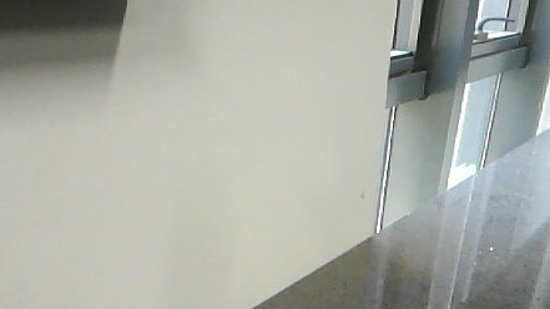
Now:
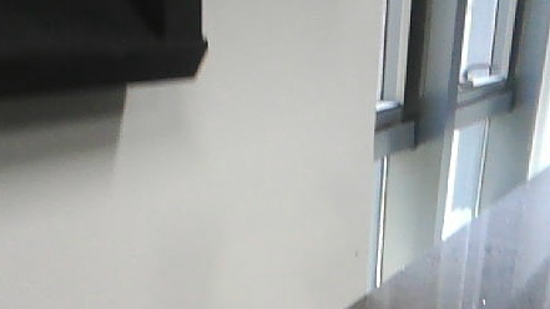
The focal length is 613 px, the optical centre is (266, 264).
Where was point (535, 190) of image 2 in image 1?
[545, 142]
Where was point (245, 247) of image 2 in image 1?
[248, 178]
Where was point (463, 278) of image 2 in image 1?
[469, 226]
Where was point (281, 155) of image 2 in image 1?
[288, 83]
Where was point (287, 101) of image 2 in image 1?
[296, 25]
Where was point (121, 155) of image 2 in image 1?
[122, 67]
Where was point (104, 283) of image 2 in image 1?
[103, 203]
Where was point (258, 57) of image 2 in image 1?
out of view
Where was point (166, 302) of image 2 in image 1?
[166, 228]
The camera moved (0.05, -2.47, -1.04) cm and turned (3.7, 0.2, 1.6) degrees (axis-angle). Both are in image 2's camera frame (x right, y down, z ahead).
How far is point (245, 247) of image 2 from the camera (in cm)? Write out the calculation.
In image 1: (248, 178)
Lens distortion: small
Without the rotation = (248, 178) rotated by (-3.7, -0.2, -1.6) degrees = (244, 219)
Disparity in y = 219 − 247 = -28 px
Pixels from centre = 219 − 264 = -45 px
Depth = (focal length × move down − pixels from centre × move ahead) / disparity = (613 × (-2.47) − (-45) × (-1.04)) / (-28) = (-1514.11 − 46.8) / (-28) = -1560.91 / (-28) = 55.7 cm
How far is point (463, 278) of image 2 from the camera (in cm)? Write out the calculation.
In image 1: (469, 226)
Lens distortion: small
Without the rotation = (469, 226) rotated by (-3.7, -0.2, -1.6) degrees = (466, 260)
Disparity in y = 260 − 278 = -18 px
Pixels from centre = 260 − 264 = -4 px
Depth = (focal length × move down − pixels from centre × move ahead) / disparity = (613 × (-2.47) − (-4) × (-1.04)) / (-18) = (-1514.11 − 4.16) / (-18) = -1518.27 / (-18) = 84.3 cm
